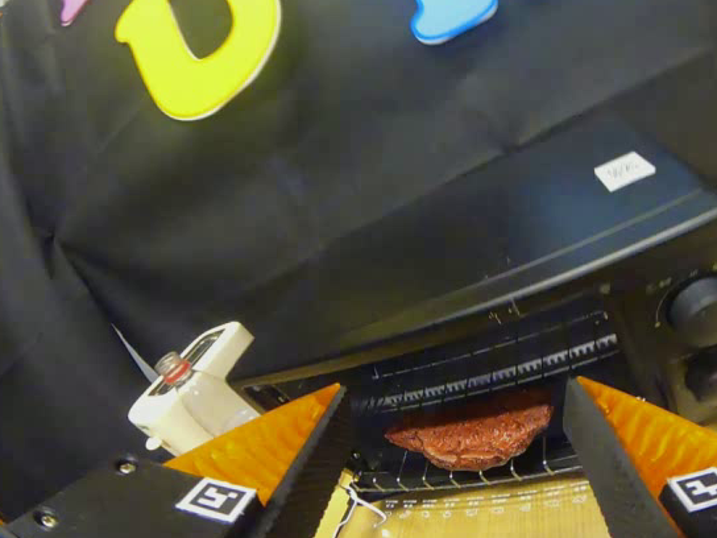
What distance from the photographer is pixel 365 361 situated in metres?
0.227

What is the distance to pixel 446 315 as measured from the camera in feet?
0.638

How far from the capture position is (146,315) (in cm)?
80.8

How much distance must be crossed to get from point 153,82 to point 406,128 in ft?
1.405

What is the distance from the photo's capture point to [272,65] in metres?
0.521

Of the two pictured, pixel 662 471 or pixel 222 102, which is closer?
pixel 662 471

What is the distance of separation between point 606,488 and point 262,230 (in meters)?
0.651

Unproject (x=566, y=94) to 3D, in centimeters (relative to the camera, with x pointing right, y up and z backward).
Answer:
(24.4, 23.7, -42.3)

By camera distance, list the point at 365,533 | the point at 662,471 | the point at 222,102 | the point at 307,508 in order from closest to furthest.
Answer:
the point at 662,471 → the point at 307,508 → the point at 365,533 → the point at 222,102

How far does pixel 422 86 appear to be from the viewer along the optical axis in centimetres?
48.3

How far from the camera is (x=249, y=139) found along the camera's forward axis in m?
0.597

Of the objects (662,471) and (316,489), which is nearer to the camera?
(662,471)

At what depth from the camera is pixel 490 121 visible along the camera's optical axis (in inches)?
18.84

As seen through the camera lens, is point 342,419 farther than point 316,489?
Yes

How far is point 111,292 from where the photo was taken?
80.3cm

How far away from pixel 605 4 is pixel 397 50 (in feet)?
0.892

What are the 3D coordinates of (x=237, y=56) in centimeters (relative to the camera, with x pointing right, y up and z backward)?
(-18.4, 32.1, -50.5)

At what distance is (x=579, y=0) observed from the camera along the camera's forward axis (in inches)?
13.78

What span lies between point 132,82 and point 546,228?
2.388 ft

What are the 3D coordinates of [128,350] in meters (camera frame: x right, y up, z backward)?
(-0.528, -0.219, -0.848)

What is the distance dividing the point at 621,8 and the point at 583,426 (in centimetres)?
51.4

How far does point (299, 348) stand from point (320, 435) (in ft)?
0.493

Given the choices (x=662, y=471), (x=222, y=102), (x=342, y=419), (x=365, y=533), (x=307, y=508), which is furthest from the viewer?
(x=222, y=102)
